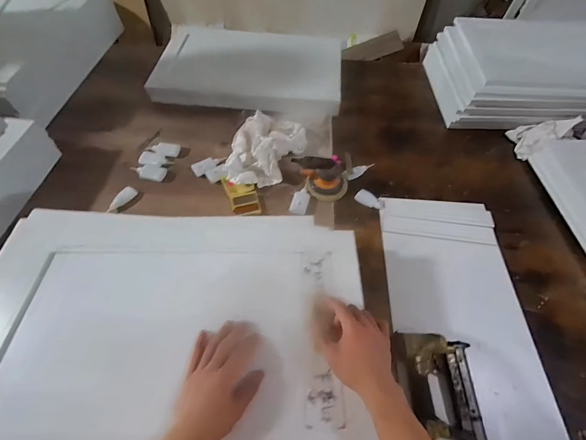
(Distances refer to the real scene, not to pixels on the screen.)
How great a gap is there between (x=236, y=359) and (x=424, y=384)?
1.166ft

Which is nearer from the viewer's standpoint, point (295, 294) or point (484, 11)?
point (295, 294)

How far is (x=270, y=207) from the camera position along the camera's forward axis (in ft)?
2.459

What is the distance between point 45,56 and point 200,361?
3.366 feet

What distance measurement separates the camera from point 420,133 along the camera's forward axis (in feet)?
3.138

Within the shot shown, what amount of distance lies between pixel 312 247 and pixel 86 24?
1139mm

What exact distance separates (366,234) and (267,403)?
437mm

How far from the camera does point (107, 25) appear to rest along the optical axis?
108.0cm

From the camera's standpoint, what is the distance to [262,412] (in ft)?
1.345

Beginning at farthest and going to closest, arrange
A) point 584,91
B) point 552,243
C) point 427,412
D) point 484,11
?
point 484,11, point 584,91, point 552,243, point 427,412

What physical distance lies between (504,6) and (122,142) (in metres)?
2.431

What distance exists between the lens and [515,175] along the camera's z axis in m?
0.833

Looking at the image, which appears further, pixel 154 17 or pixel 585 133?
pixel 154 17

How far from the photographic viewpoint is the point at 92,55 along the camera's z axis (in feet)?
3.337

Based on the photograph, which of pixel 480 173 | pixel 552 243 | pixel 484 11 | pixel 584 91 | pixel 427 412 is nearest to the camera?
pixel 427 412

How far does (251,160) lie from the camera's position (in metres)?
0.823

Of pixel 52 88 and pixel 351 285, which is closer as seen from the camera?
pixel 351 285

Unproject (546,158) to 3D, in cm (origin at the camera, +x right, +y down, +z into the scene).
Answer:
(76.9, -18.5, 81.6)

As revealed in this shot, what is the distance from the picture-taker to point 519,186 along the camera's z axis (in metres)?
0.806

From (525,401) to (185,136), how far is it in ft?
3.563

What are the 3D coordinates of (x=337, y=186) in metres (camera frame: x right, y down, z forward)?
(0.123, -0.095, 0.760)

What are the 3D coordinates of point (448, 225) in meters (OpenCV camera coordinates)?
(0.418, 0.014, 0.729)

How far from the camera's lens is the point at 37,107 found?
85.6 centimetres
